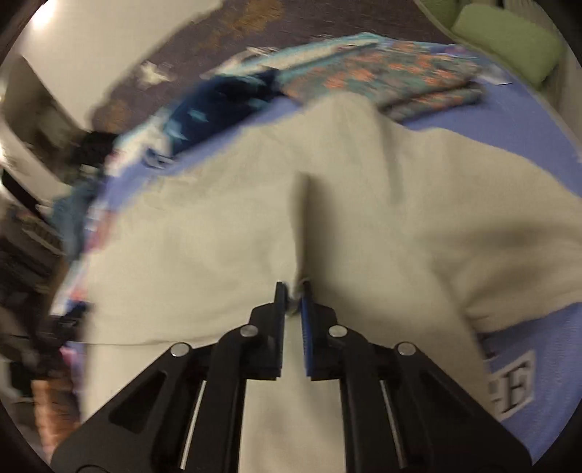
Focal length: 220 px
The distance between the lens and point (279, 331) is 3 inches.
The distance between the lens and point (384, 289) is 4 inches.
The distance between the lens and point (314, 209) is 6 inches.
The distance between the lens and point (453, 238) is 4 inches.
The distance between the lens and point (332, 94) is 7 inches.
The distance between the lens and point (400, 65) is 7 inches.
